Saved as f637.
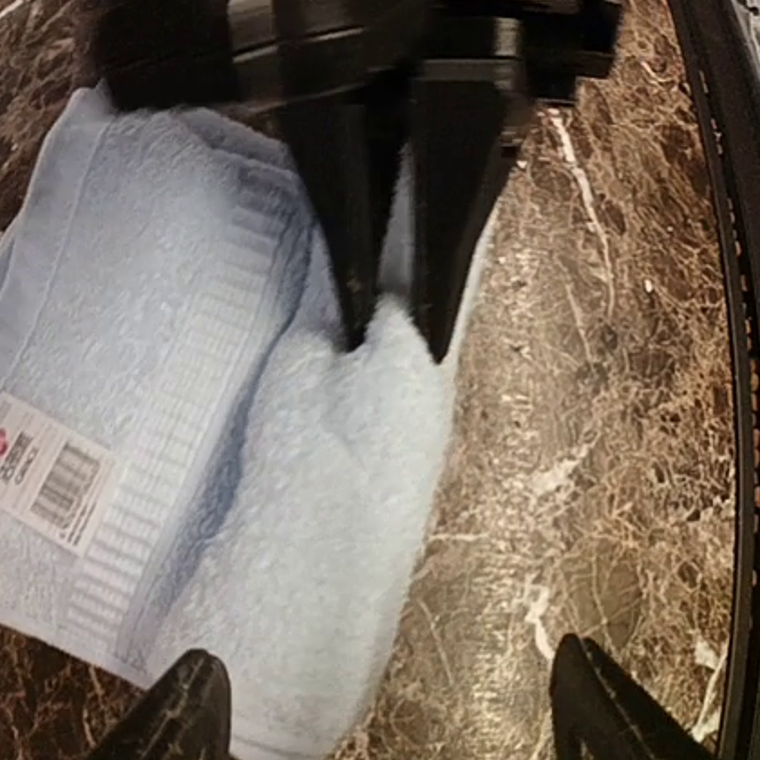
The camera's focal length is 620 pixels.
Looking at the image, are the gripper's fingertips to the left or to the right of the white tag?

right

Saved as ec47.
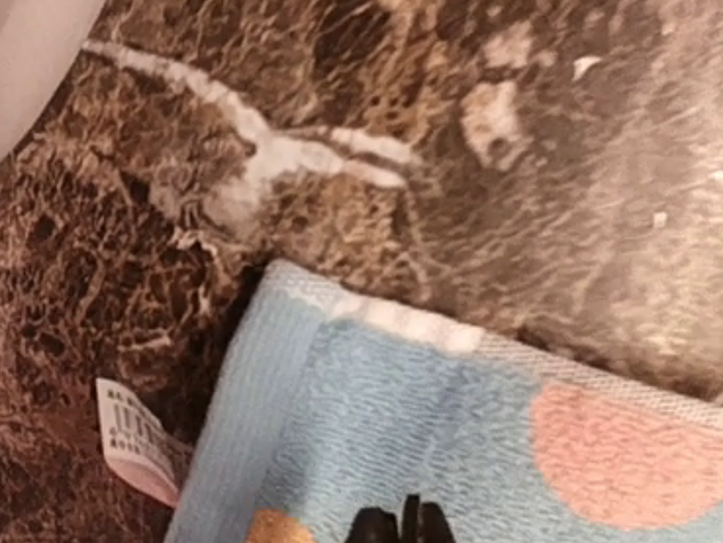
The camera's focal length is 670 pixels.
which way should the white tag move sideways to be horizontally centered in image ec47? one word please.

right

